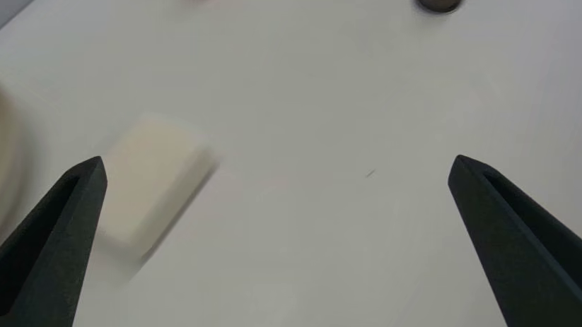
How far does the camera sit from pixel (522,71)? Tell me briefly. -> Roughly 31.3 cm from the viewpoint.
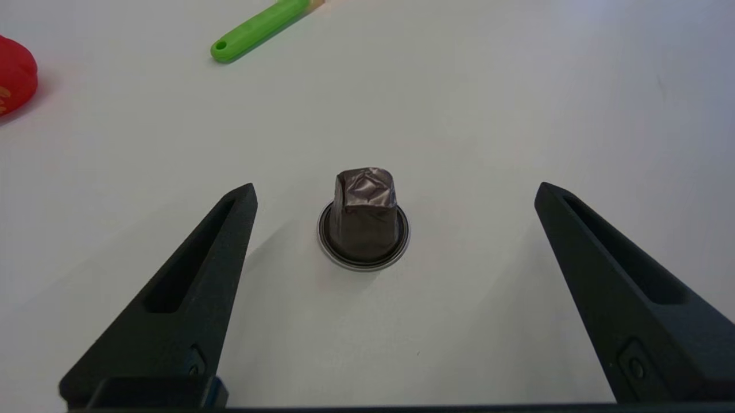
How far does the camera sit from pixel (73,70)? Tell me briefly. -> Roughly 20.7 cm from the viewpoint.
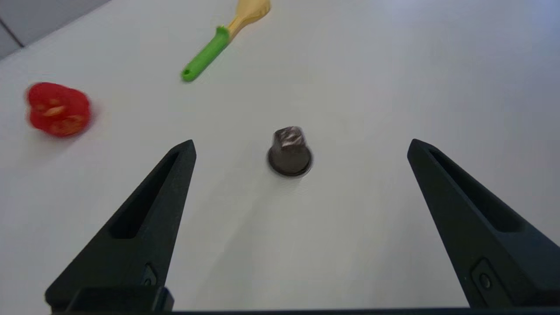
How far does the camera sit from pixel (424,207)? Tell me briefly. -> Roughly 19.4 cm from the viewpoint.
